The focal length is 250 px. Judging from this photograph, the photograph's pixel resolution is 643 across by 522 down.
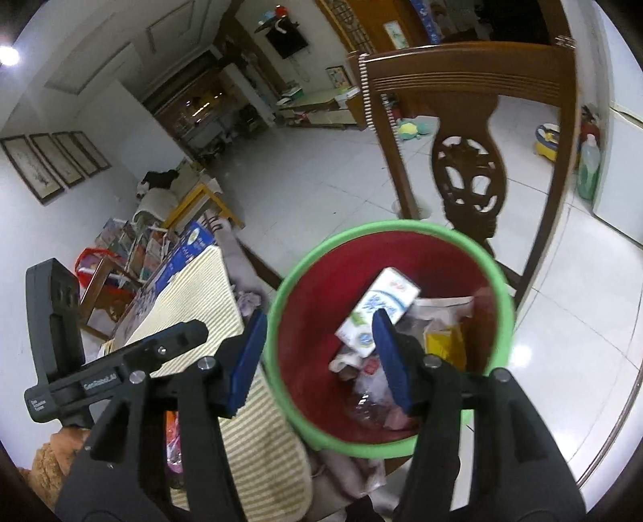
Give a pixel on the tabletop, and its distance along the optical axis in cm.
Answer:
(207, 315), 42.1 cm

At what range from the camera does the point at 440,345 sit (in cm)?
22.8

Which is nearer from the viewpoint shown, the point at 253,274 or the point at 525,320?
the point at 253,274

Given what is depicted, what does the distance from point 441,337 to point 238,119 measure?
572.5cm

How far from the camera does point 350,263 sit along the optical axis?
1.013 feet

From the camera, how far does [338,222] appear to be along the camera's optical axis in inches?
62.49

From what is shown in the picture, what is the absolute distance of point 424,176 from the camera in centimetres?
144.1

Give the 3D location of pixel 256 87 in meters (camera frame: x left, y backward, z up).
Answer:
(1.243, -3.967, 3.235)

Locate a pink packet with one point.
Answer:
(175, 454)

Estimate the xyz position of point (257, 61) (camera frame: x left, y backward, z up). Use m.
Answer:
(1.021, -3.080, 3.137)

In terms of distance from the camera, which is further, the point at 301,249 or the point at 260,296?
the point at 301,249

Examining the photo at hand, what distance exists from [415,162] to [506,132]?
80.1 cm

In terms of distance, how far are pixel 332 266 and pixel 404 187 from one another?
0.33 m

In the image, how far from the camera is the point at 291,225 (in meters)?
1.84

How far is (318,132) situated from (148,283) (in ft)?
8.87

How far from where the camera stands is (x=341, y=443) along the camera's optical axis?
149mm

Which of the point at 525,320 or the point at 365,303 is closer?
the point at 365,303

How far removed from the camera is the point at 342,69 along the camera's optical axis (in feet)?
7.00

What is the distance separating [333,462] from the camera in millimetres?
174
